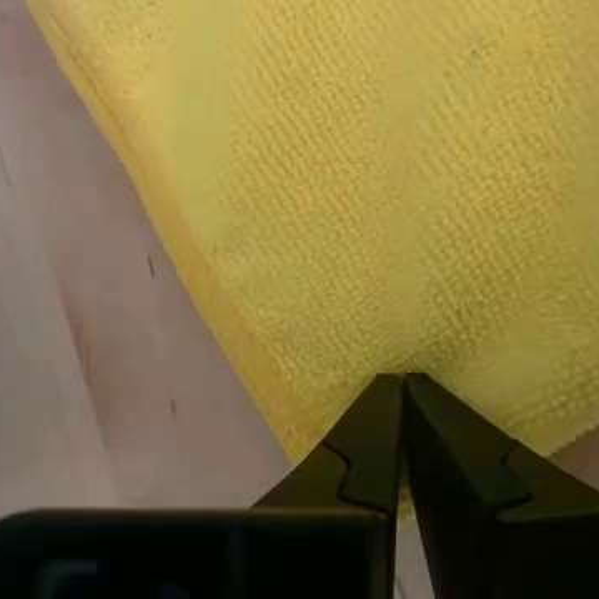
To be level with the yellow towel at (x=501, y=193), the gripper must still advance 0.7 cm.
Measured left/right from the fingertips, the yellow towel at (x=501, y=193) sits 1.6 cm to the right.
Viewed through the wrist-mounted camera, the yellow towel at (x=501, y=193) is displaced vertically from the gripper's boresight by 3.9 cm up.
